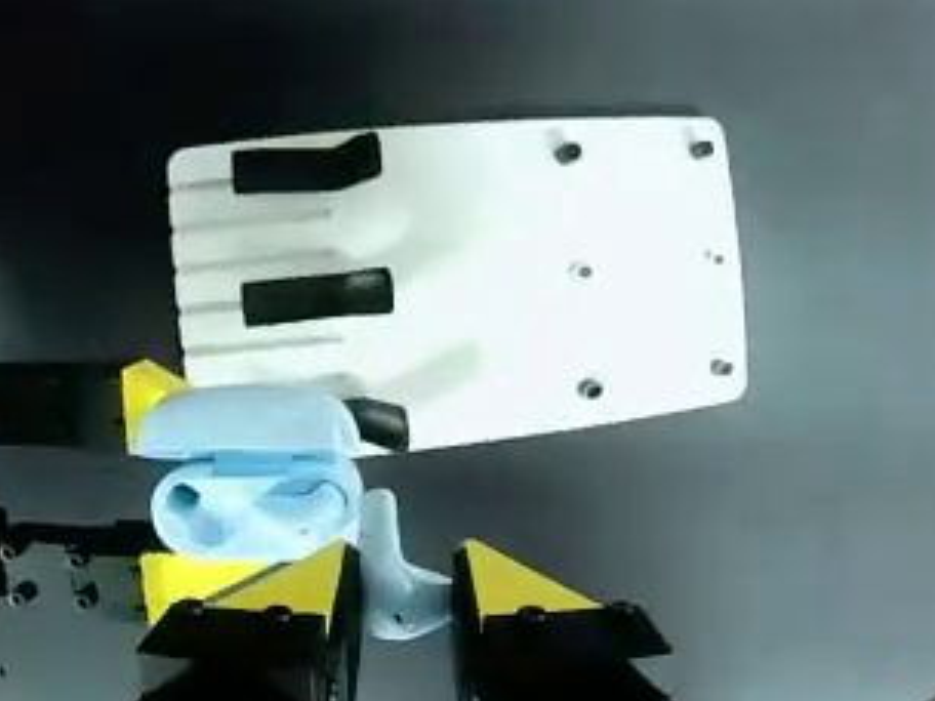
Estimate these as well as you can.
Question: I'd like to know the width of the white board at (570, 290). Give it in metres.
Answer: About 0.158 m across.

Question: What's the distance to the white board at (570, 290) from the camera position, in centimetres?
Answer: Depth: 32.4 cm.

